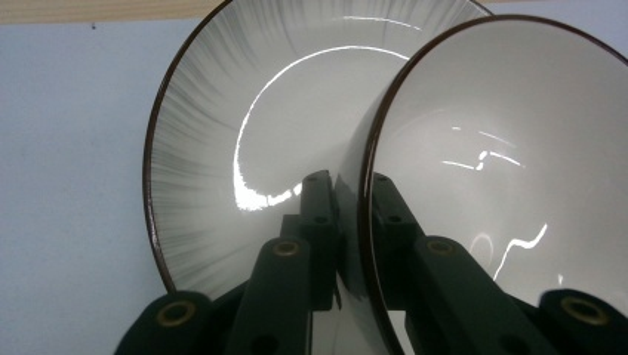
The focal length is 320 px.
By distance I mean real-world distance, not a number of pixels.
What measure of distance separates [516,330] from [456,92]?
91 millimetres

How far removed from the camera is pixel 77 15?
0.131m

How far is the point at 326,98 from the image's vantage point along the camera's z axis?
141 millimetres

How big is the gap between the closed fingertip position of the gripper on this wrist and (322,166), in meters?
0.025

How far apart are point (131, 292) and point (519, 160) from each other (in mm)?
161

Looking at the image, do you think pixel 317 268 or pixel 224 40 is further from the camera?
pixel 224 40

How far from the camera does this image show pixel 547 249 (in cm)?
13.3

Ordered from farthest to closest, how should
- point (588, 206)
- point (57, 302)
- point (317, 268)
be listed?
1. point (588, 206)
2. point (57, 302)
3. point (317, 268)

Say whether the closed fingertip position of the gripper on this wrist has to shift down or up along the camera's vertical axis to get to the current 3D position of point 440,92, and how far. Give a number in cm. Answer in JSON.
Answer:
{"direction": "up", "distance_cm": 3.7}

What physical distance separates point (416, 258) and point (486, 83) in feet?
0.258

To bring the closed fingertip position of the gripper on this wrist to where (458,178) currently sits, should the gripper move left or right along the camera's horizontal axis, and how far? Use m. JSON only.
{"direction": "right", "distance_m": 0.052}

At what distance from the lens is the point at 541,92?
0.113 m

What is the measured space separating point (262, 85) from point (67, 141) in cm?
7.5

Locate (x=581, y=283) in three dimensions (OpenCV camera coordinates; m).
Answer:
(0.106, 0.042, 0.125)

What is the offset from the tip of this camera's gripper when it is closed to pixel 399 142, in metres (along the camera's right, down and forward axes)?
(0.025, -0.021, 0.019)

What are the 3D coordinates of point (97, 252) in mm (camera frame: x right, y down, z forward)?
(-74, 26, 110)

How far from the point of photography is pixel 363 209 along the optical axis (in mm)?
74

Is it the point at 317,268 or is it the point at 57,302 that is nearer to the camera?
the point at 317,268

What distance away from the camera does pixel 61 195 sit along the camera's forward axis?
0.111 meters

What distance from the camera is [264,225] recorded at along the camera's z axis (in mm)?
122

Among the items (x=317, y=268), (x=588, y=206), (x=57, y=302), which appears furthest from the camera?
(x=588, y=206)

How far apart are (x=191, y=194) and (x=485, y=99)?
113mm

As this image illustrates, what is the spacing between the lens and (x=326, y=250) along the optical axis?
0.077m

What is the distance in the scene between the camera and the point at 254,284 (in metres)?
0.060

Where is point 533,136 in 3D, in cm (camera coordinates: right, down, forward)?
(9.0, -1.6, 13.0)

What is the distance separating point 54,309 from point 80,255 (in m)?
0.018

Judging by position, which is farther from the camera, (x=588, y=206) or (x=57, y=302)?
(x=588, y=206)
